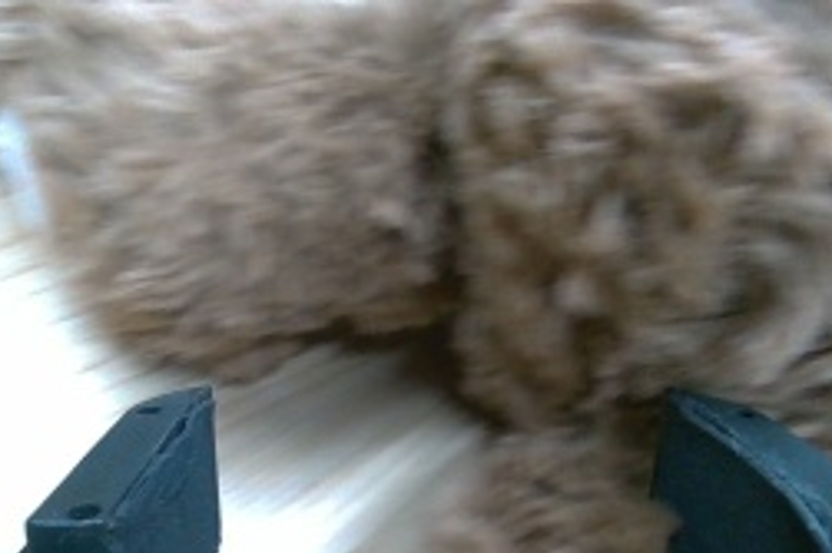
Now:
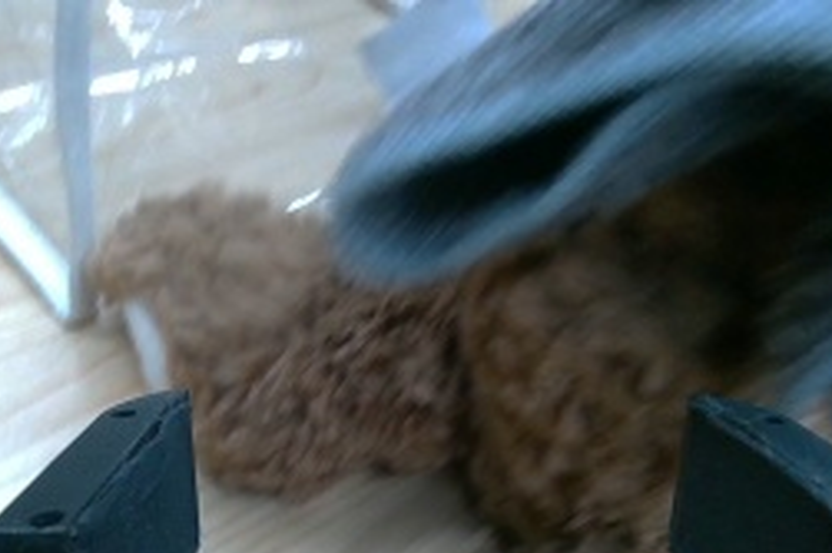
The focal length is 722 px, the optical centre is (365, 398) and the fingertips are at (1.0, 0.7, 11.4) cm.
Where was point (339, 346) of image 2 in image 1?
[265, 140]
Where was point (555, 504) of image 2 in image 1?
[567, 373]
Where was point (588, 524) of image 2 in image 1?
[613, 401]
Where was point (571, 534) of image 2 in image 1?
[588, 416]
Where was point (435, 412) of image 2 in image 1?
[410, 242]
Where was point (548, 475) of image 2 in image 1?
[560, 323]
